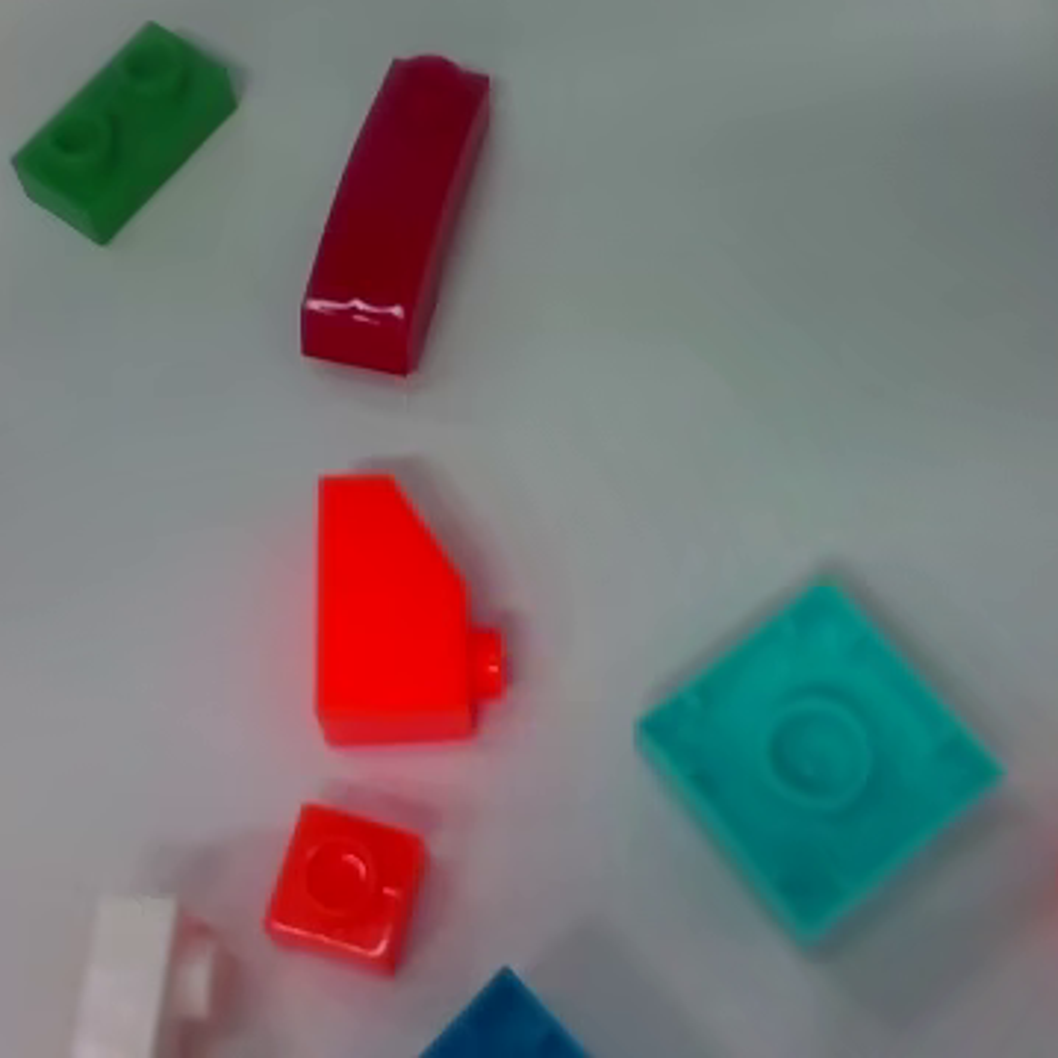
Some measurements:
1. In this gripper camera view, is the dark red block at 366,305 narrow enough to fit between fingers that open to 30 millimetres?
Yes
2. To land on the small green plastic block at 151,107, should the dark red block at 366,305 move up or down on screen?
up
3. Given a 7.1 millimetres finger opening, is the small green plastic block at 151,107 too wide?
Yes
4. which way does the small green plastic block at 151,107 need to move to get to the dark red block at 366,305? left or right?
right
